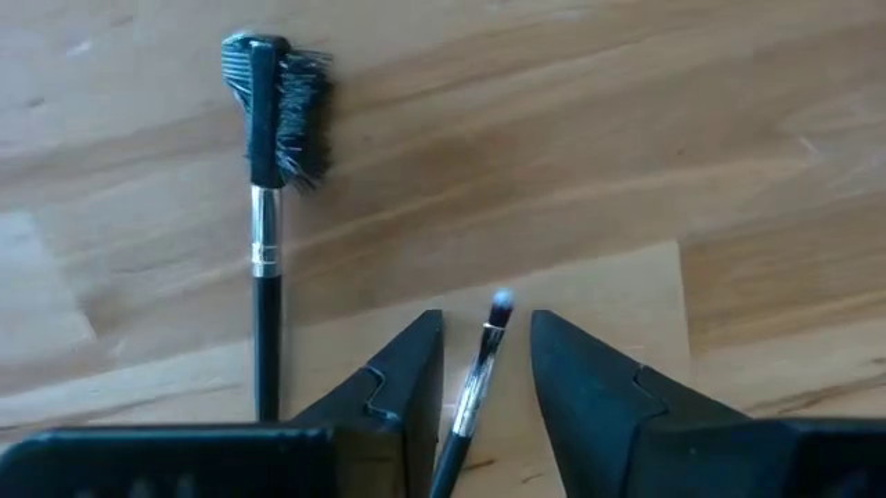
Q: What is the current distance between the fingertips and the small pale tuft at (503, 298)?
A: Roughly 0.008m.
